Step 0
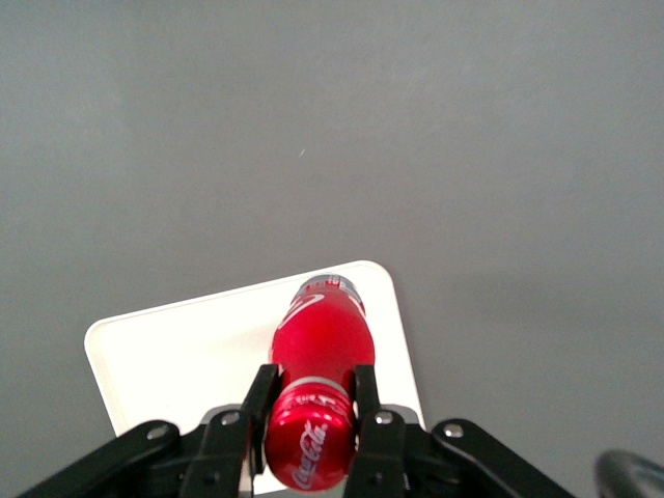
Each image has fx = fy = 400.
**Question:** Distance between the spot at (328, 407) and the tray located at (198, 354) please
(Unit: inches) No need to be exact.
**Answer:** 16 inches

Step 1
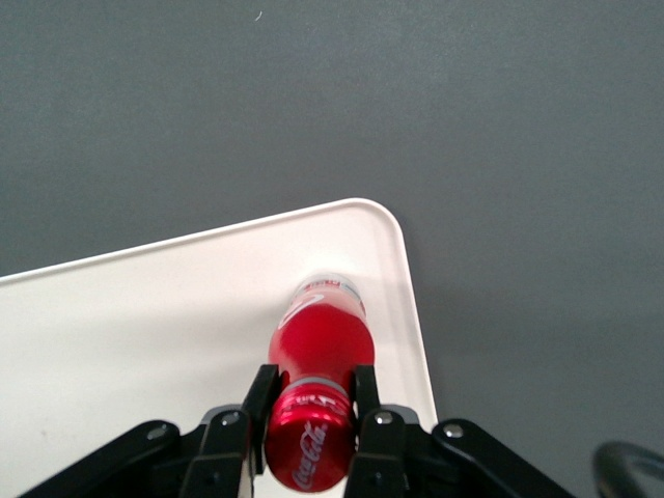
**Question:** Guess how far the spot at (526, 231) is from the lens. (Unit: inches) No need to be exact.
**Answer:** 12 inches

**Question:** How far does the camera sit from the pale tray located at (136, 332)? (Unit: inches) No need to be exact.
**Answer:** 12 inches

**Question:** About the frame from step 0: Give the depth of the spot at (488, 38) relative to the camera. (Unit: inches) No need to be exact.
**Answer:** 16 inches

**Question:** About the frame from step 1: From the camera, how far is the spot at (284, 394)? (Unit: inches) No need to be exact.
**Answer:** 5 inches

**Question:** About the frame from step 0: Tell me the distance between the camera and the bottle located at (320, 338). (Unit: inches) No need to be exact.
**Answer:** 6 inches

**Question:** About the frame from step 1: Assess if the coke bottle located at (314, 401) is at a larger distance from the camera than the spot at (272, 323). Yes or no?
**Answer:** no

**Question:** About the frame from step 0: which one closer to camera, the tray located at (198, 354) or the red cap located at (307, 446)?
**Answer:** the red cap

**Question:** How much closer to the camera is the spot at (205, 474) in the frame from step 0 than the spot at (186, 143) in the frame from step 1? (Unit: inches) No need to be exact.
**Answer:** 8 inches

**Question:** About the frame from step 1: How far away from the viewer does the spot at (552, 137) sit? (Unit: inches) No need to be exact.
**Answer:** 11 inches

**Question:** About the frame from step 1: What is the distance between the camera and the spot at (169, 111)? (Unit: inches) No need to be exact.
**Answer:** 11 inches

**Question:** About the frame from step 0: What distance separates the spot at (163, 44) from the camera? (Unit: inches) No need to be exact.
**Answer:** 17 inches

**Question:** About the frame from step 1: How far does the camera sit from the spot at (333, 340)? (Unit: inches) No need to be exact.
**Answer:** 6 inches

